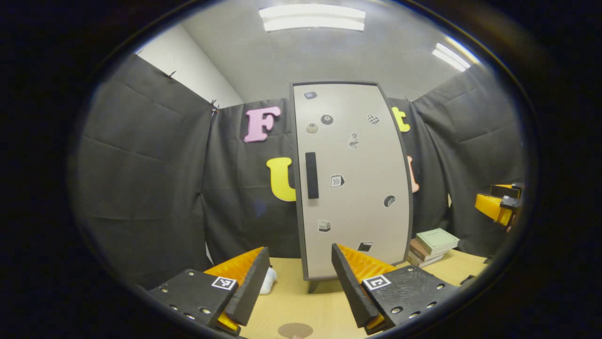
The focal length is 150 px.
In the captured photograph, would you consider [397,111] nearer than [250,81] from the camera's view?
Yes

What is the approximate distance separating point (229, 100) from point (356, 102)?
102.50 inches

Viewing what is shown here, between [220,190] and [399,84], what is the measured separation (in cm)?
311.2

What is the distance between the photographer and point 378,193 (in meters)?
0.429

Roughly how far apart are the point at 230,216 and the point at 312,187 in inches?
31.62

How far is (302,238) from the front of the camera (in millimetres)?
445

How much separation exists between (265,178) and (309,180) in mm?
623

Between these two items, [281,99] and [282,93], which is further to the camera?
[282,93]

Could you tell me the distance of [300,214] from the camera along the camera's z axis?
459mm

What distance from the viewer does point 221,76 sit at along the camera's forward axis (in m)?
1.911

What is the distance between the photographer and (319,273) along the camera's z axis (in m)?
0.412

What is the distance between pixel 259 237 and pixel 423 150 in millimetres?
1429

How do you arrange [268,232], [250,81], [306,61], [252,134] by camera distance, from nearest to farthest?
[268,232]
[252,134]
[306,61]
[250,81]

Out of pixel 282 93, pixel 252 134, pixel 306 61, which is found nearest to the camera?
pixel 252 134

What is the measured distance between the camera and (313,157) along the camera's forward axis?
445 mm

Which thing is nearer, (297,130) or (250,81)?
(297,130)

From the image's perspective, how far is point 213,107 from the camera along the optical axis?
3.998 ft

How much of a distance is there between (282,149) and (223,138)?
20.66 inches

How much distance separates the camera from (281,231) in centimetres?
92.2

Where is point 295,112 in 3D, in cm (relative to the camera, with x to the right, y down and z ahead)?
(-1.6, -25.3, 52.9)

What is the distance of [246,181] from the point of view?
100.1 cm

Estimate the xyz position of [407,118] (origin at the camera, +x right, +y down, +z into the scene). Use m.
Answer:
(0.972, -0.538, 1.016)

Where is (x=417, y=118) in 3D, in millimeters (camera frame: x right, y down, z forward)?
(1043, -531, 952)
